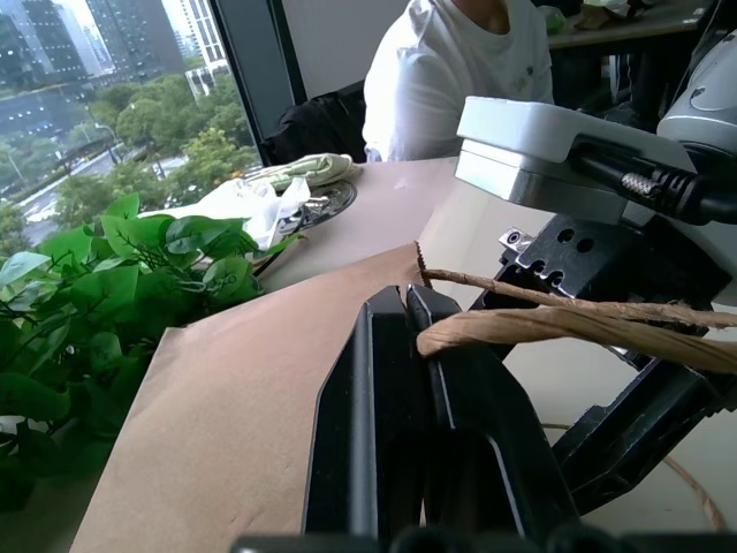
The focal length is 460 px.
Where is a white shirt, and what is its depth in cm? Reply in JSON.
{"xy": [461, 59], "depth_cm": 79.5}
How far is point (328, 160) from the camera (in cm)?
69.4
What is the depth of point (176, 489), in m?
0.141
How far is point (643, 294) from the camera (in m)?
0.131
